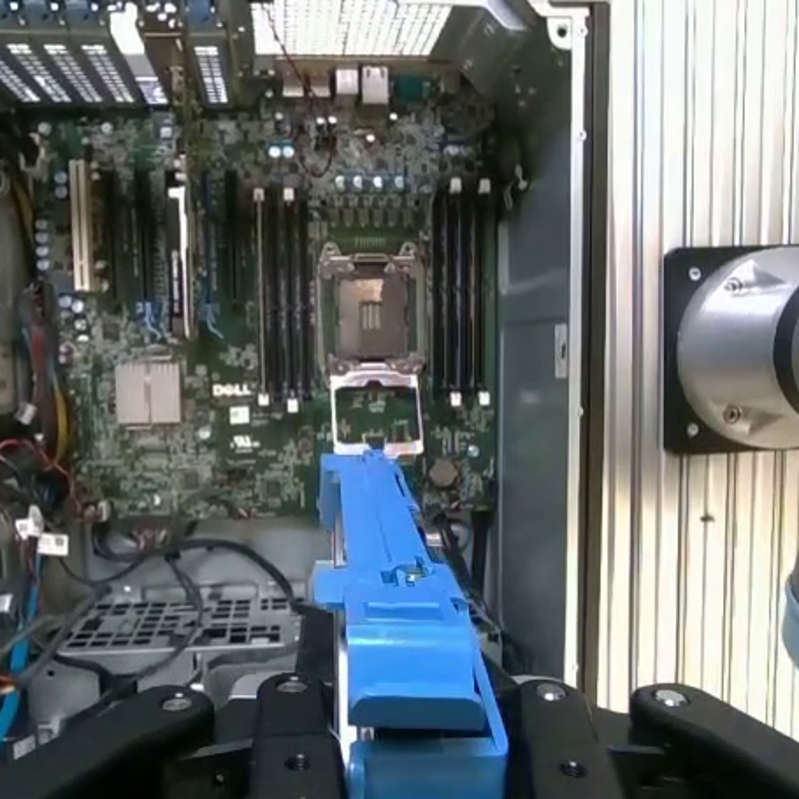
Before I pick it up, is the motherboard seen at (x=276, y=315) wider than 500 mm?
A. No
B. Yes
A.
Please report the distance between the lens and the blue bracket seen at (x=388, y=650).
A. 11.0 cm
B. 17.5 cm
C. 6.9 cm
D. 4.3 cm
A.
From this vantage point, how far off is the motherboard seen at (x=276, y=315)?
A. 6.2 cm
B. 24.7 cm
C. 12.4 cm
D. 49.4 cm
D.
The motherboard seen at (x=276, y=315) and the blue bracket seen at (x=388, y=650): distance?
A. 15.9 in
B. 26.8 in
A.
